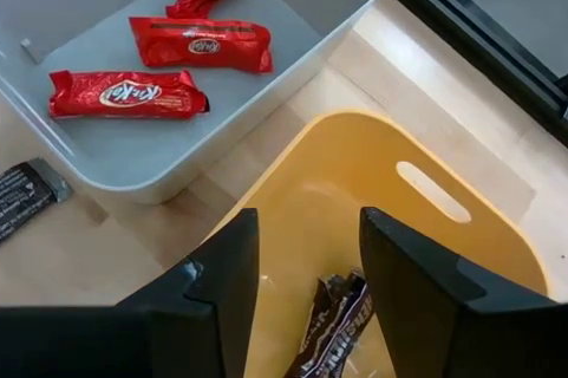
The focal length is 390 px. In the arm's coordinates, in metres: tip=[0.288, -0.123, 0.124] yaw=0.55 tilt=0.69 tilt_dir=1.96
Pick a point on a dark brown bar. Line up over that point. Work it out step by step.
Dark brown bar: at (334, 325)
Spot straight below the gripper: (271, 260)
Gap right in the picture ≈ 0.033 m
Gap up in the picture ≈ -0.034 m
Picture right, in the arm's axes = (cos(yaw), sin(yaw)) = (cos(0.55), sin(0.55)) = (0.853, 0.523)
Picture up, in the arm's axes = (-sin(yaw), cos(yaw)) = (-0.523, 0.853)
Move = gap right × picture right + gap up × picture up = 0.033 × (0.853, 0.523) + (-0.034) × (-0.523, 0.853) = (0.046, -0.012) m
New position = tip + move = (0.288, -0.123) + (0.046, -0.012) = (0.334, -0.135) m
Distance to move = √(0.046² + (-0.012)²) = 0.048 m
Lined up before the move (within 0.02 m)? 0.048 ≥ 0.02, so no
